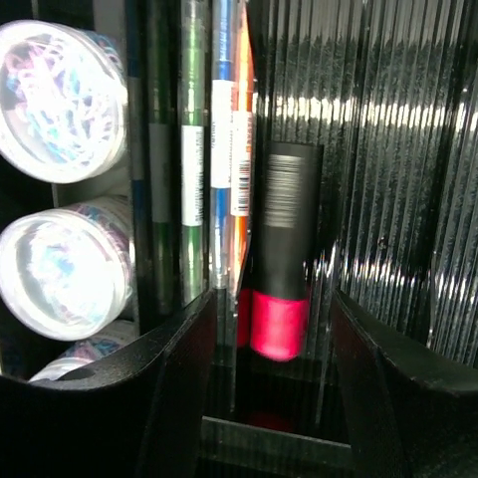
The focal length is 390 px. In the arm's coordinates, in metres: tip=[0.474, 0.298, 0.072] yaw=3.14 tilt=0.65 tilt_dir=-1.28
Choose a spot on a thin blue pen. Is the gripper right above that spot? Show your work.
Thin blue pen: pixel (219, 178)
Going straight down, the gripper lands at: (289, 266)
Gap right in the picture ≈ -0.036 m
Gap up in the picture ≈ 0.039 m
Picture right, in the arm's axes = (cos(yaw), sin(yaw)) = (cos(3.14), sin(3.14)) = (-1.000, 0.002)
Picture up, in the arm's axes = (-sin(yaw), cos(yaw)) = (-0.002, -1.000)
Move = gap right · picture right + gap up · picture up = -0.036 · (-1.000, 0.002) + 0.039 · (-0.002, -1.000) = (0.036, -0.039) m
New position = tip + move = (0.474, 0.298) + (0.036, -0.039) = (0.510, 0.259) m
Distance to move = √(0.036² + (-0.039)²) = 0.053 m
Lined up (within 0.02 m)? 0.053 ≥ 0.02, so no
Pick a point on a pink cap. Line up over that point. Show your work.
Pink cap: pixel (279, 321)
Going straight down, the gripper lands at: (289, 266)
Gap right in the picture ≈ -0.005 m
Gap up in the picture ≈ -0.029 m
Picture right, in the arm's axes = (cos(yaw), sin(yaw)) = (cos(3.14), sin(3.14)) = (-1.000, 0.002)
Picture up, in the arm's axes = (-sin(yaw), cos(yaw)) = (-0.002, -1.000)
Move = gap right · picture right + gap up · picture up = -0.005 · (-1.000, 0.002) + (-0.029) · (-0.002, -1.000) = (0.005, 0.029) m
New position = tip + move = (0.474, 0.298) + (0.005, 0.029) = (0.479, 0.327) m
Distance to move = √(0.005² + 0.029²) = 0.029 m
Lined up already (within 0.02 m)? 0.029 ≥ 0.02, so no
